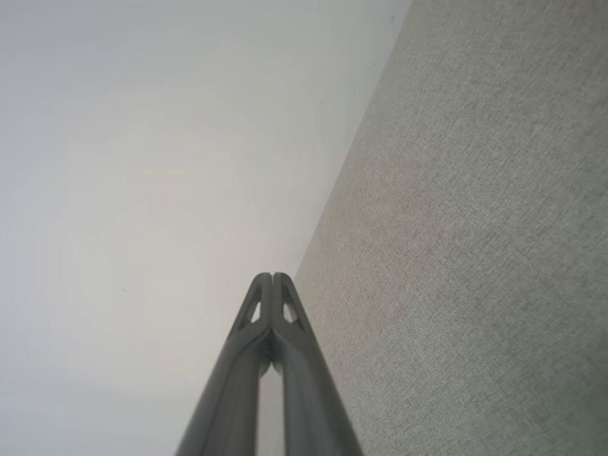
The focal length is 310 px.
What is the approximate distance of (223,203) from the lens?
22.22 inches

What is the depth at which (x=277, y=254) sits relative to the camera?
2.114ft

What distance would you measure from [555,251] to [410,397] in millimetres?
117

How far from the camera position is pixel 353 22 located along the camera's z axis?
1.591 feet

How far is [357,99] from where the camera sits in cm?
54.1

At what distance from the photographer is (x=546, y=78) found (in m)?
0.16

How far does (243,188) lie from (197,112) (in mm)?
153

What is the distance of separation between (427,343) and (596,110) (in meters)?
0.14

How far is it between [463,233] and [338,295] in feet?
0.49

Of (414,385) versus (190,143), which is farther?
(190,143)

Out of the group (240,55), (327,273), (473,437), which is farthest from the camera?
(240,55)

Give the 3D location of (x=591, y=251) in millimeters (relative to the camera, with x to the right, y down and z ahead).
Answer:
(109, 9, 126)

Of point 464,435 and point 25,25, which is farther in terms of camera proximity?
point 25,25

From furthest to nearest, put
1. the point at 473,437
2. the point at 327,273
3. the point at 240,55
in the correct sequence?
the point at 240,55, the point at 327,273, the point at 473,437

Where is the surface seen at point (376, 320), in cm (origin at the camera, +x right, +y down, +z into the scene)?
(5.3, 6.9, 24.0)

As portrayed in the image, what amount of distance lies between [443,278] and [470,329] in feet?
0.11

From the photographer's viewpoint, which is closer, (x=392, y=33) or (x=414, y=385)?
(x=414, y=385)

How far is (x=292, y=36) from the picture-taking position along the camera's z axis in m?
0.48

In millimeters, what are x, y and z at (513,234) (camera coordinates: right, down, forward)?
(98, 3, 156)

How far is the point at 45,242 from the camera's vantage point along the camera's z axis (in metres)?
0.52

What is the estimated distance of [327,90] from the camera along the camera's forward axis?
0.52 m

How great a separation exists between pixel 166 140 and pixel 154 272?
0.26 metres

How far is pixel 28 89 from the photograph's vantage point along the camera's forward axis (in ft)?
1.35
